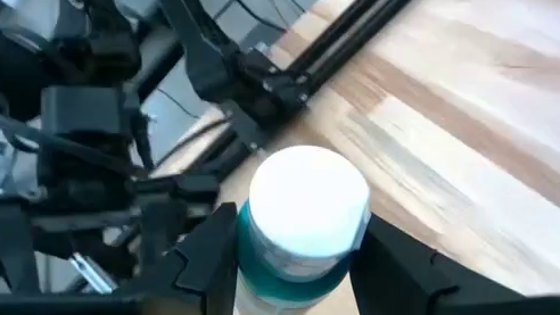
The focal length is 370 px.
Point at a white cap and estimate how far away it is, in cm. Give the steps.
Position in the image: (309, 188)
Opposite edges: (309, 146), (309, 279)
Size in the image = 279 - 146 = 133 px
Real size ~ 3.2 cm
Distance = focal length * real size / size in the image = 370 * 3.2 / 133 = 8.9 cm
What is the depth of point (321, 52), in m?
0.604
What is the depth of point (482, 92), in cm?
42.7
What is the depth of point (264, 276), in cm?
9.2
